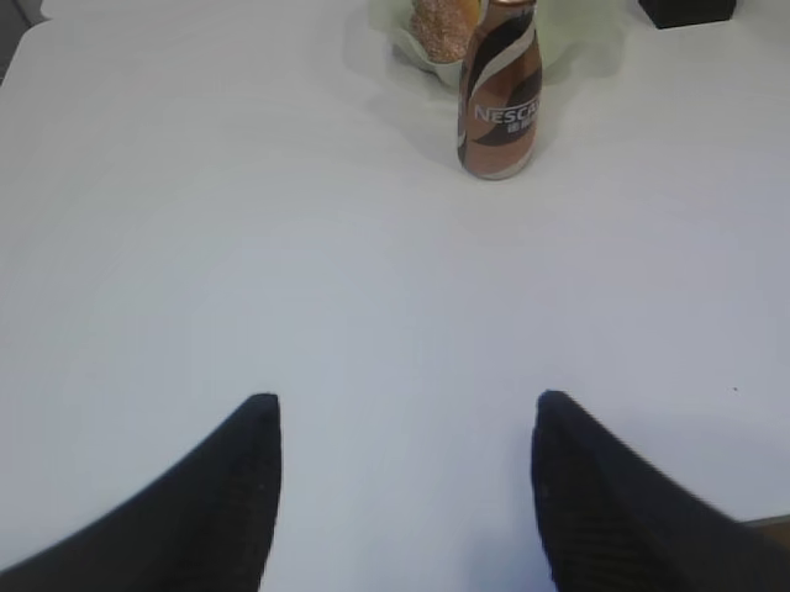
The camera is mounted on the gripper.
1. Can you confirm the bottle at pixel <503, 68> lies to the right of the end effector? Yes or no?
Yes
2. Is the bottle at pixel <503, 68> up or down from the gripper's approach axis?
up
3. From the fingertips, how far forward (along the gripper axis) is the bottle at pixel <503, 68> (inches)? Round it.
12
